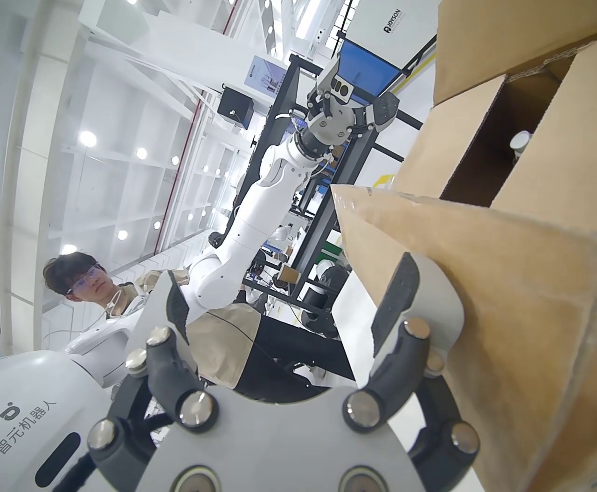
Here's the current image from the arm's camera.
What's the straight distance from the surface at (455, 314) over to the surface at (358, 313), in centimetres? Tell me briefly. I'd say 53.6 centimeters.
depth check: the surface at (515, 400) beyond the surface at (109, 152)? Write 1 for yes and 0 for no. 0
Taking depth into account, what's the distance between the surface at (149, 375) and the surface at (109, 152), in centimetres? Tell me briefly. The distance is about 444.9 centimeters.
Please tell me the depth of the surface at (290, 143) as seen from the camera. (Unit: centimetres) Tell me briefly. It's roughly 42.0 centimeters from the lens.
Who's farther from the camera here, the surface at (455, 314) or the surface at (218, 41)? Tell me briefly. the surface at (218, 41)
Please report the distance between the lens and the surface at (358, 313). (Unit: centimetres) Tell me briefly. The camera is 57.7 centimeters from the surface at (358, 313).
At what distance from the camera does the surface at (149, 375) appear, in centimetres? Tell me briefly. 6.8 centimeters, roughly.
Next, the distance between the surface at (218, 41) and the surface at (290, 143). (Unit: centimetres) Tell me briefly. I'd say 372.0 centimeters.
